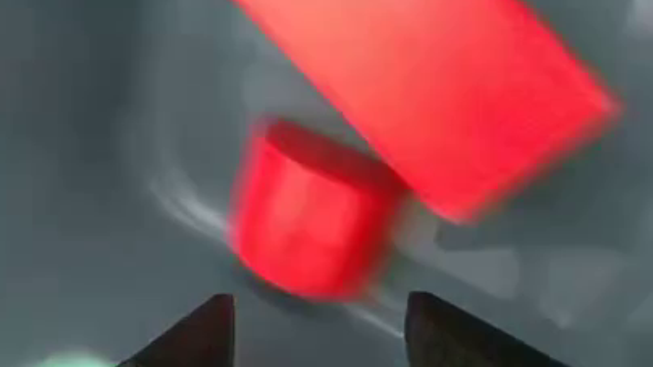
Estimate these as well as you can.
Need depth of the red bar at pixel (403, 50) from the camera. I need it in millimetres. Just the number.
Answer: 82
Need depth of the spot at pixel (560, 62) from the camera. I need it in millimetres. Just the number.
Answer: 77
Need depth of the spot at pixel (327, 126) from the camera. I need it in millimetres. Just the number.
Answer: 126
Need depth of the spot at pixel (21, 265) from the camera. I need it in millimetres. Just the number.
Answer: 112
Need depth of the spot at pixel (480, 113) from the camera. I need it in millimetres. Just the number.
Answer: 82
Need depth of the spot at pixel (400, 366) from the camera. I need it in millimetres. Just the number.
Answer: 129
